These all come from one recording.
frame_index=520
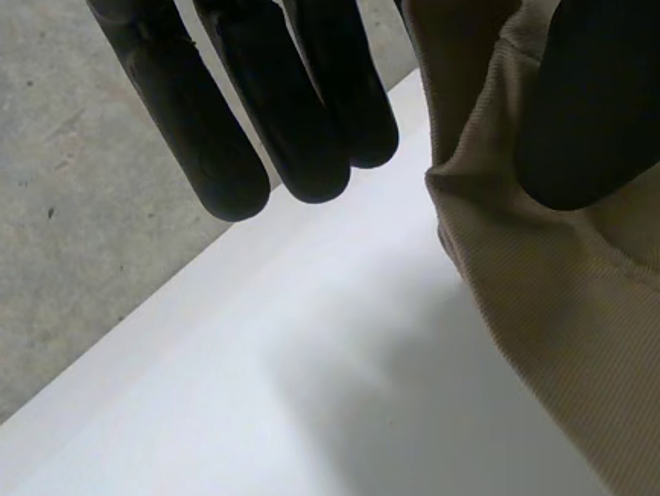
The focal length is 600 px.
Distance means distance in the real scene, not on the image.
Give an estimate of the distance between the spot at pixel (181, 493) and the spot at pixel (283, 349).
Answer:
7.8cm
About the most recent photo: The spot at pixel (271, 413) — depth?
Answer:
27.4cm
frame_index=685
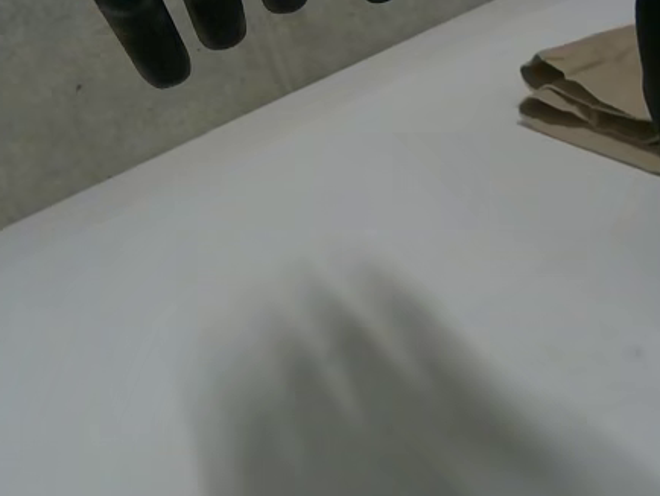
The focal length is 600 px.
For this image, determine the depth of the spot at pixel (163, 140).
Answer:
69.4cm
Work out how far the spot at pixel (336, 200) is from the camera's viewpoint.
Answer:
44.9cm
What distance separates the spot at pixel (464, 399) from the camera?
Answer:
26.4cm
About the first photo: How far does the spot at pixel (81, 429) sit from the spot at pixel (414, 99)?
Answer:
34.1cm
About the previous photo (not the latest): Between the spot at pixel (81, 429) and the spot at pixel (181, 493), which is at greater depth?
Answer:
the spot at pixel (81, 429)
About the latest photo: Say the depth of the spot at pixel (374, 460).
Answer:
25.7cm
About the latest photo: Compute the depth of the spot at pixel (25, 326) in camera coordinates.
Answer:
45.6cm
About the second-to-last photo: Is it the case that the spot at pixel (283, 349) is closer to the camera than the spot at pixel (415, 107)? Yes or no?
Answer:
yes
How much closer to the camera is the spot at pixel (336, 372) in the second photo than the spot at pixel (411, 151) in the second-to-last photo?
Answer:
10.6cm
